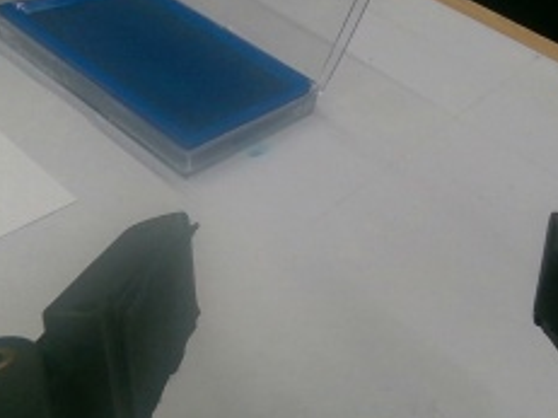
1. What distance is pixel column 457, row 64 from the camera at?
13.7 inches
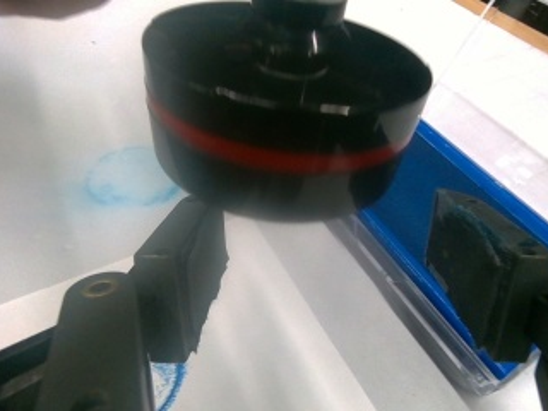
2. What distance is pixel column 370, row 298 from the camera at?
6.3 inches
